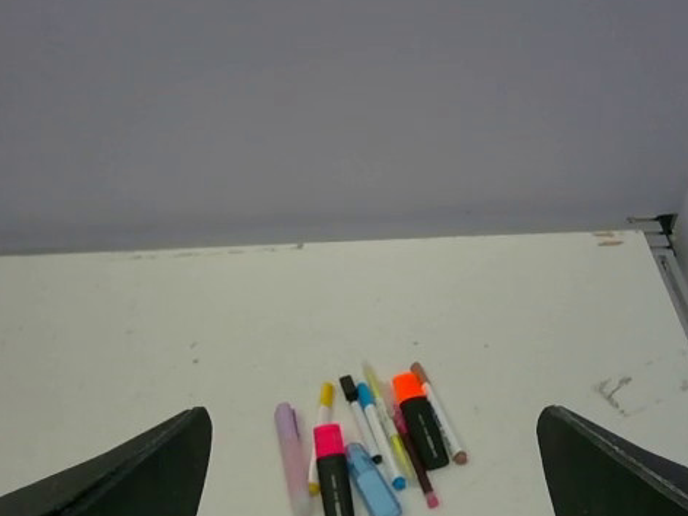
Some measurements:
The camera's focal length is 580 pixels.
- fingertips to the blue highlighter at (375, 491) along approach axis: 13 cm
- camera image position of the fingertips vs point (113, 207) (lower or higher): lower
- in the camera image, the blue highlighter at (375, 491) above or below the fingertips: below
